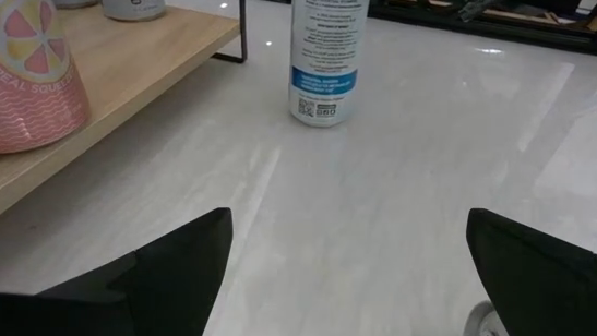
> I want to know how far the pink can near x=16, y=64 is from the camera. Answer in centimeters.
16.1
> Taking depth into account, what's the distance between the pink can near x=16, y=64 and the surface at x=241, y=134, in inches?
6.0
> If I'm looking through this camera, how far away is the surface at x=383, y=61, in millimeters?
419
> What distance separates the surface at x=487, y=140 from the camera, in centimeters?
30.9
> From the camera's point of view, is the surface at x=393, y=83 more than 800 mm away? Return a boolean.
false
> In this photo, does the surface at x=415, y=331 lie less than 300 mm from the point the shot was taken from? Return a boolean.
true
